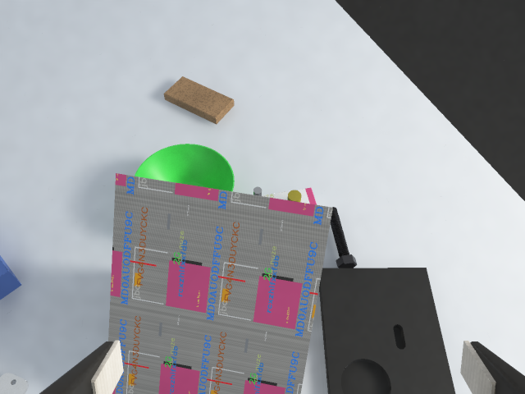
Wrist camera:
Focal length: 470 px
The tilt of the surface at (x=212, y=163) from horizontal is 54°.
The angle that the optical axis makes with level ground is 55°.
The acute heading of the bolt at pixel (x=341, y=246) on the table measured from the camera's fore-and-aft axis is 9°.
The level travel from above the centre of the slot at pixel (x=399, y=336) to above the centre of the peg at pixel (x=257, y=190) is 14.9 centimeters.
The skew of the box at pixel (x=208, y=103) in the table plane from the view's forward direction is 59°.
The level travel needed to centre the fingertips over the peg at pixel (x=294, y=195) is 20.6 centimeters.
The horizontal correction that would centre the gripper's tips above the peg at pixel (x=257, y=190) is 17.7 centimeters.
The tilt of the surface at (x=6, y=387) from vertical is 90°.
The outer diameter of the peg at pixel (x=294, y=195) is 1.2 centimeters.
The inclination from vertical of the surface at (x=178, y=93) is 89°.
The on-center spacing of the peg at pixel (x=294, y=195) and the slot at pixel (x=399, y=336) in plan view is 14.7 centimeters.
